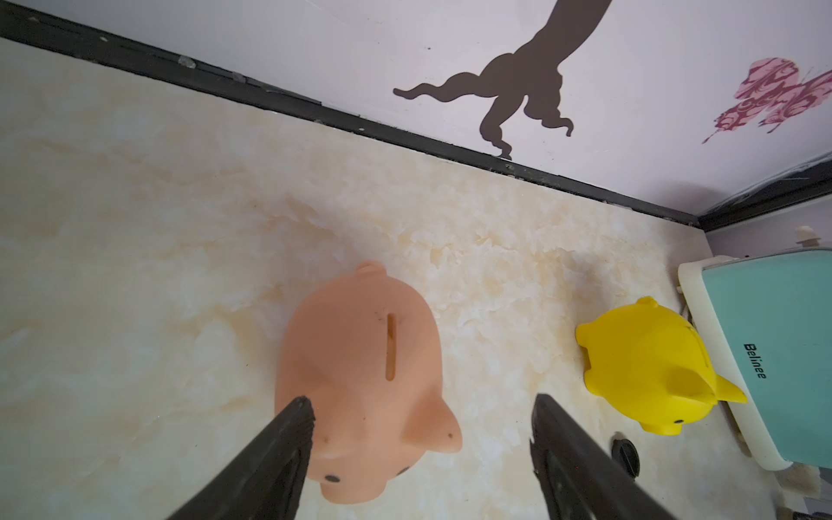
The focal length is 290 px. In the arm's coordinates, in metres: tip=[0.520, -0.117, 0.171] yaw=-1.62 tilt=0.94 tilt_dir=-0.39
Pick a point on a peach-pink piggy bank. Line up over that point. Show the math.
Peach-pink piggy bank: pixel (359, 351)
Going straight down, the gripper lands at: (375, 403)
Error right in the image ≈ -0.009 m
Error up in the image ≈ 0.022 m
Image right, in the arm's axes = (cos(yaw), sin(yaw)) = (cos(-1.62), sin(-1.62)) = (-0.049, -0.999)
Image up, in the arm's axes = (-sin(yaw), cos(yaw)) = (0.999, -0.049)
Move = error right * image right + error up * image up = -0.009 * (-0.049, -0.999) + 0.022 * (0.999, -0.049) = (0.022, 0.008) m
Goal = tip + move = (0.520, -0.117) + (0.022, 0.008) = (0.542, -0.109) m
Distance to move = sqrt(0.022^2 + 0.008^2) = 0.023 m
Lined up already (within 0.02 m)? 0.023 >= 0.02, so no
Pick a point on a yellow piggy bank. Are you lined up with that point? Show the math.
Yellow piggy bank: pixel (651, 372)
Going straight down, the gripper lands at: (375, 403)
Error right in the image ≈ 0.275 m
Error up in the image ≈ 0.015 m
Image right, in the arm's axes = (cos(yaw), sin(yaw)) = (cos(-1.62), sin(-1.62)) = (-0.049, -0.999)
Image up, in the arm's axes = (-sin(yaw), cos(yaw)) = (0.999, -0.049)
Move = error right * image right + error up * image up = 0.275 * (-0.049, -0.999) + 0.015 * (0.999, -0.049) = (0.002, -0.275) m
Goal = tip + move = (0.520, -0.117) + (0.002, -0.275) = (0.522, -0.392) m
Distance to move = sqrt(0.002^2 + (-0.275)^2) = 0.275 m
Lined up (within 0.02 m)? 0.275 >= 0.02, so no
